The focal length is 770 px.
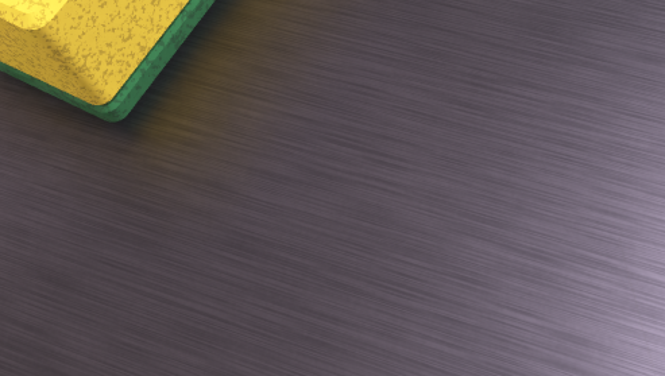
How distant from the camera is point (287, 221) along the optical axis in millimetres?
151

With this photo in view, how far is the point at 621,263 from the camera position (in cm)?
13.5

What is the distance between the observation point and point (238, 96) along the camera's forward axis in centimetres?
16.5

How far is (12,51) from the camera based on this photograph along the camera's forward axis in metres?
0.16

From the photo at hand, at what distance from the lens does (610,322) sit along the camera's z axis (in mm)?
131
